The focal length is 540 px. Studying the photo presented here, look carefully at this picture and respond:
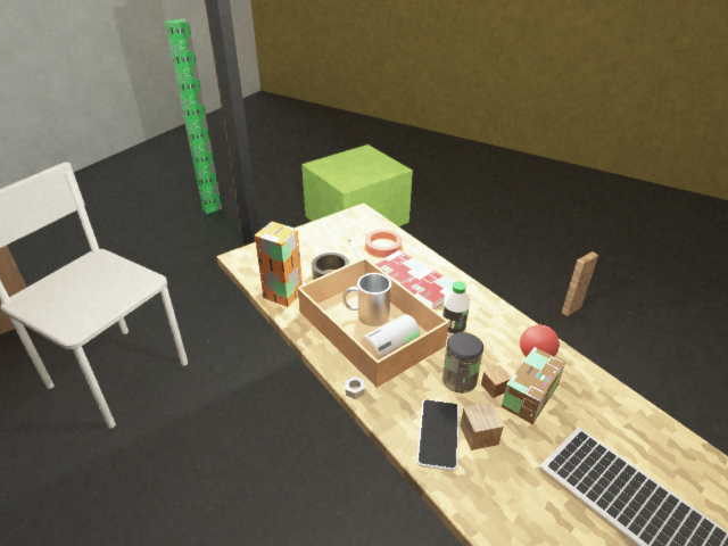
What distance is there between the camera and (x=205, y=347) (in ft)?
8.042

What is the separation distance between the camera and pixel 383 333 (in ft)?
3.779

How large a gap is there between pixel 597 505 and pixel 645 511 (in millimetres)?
76

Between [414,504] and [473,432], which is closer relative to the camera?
[473,432]

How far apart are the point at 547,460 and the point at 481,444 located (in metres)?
0.119

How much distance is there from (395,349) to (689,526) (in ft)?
1.963

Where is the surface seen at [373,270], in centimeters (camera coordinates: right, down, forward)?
(2.4, -0.6, 134.3)

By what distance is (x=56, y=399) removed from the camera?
2214mm

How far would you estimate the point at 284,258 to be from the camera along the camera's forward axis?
1241 millimetres

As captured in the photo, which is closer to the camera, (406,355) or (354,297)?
(406,355)

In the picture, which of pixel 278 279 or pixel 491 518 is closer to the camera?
pixel 491 518

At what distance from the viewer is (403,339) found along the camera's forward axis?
1163 mm

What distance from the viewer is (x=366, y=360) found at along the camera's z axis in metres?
1.111

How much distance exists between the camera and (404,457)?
99.1cm

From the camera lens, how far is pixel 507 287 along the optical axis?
280.5cm

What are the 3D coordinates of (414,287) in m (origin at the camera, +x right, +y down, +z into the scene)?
(0.128, 0.037, 1.364)

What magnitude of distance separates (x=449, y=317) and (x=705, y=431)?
5.048 ft

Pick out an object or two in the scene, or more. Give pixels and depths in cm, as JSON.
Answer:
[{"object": "box", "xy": [532, 385], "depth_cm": 103.8}, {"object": "cube", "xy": [481, 425], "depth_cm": 97.9}, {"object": "nut", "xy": [354, 383], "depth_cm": 112.0}]
